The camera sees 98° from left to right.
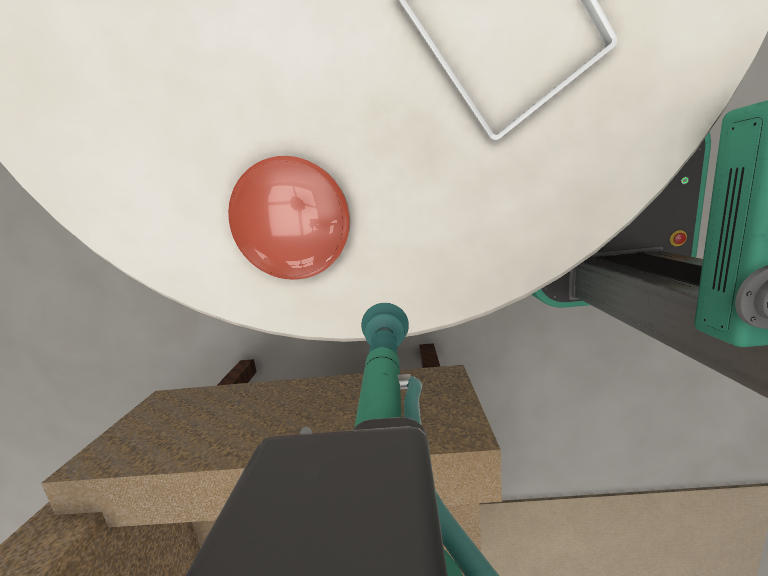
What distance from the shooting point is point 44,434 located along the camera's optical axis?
1.528 m

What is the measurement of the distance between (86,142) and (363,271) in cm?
45.7

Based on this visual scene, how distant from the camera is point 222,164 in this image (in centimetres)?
50.3

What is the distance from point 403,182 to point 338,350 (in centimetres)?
100.5

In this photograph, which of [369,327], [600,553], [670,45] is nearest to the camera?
[369,327]

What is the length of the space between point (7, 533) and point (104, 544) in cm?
183.4

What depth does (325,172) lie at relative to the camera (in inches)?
19.28

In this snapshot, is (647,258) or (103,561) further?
(647,258)

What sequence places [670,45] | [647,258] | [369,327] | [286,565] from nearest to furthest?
1. [286,565]
2. [369,327]
3. [670,45]
4. [647,258]

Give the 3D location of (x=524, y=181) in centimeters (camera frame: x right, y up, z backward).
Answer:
(21.1, 16.0, -50.0)

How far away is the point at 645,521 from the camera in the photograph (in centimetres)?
156.3

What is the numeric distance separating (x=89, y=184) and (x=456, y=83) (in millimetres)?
571

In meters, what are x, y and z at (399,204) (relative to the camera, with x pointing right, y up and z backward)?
(0.024, 0.129, -0.512)

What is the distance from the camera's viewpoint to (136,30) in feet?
1.511

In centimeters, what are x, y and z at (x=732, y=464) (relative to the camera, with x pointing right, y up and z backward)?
(156.3, -79.1, -149.1)

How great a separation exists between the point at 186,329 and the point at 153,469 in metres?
0.827

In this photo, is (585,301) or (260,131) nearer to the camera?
(260,131)

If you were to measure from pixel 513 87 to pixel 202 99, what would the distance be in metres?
0.445

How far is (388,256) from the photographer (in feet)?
1.750

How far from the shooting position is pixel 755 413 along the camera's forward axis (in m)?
1.424

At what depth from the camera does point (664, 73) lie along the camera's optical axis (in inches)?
18.12

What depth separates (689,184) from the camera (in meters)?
0.950

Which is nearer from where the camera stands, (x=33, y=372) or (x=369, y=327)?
(x=369, y=327)
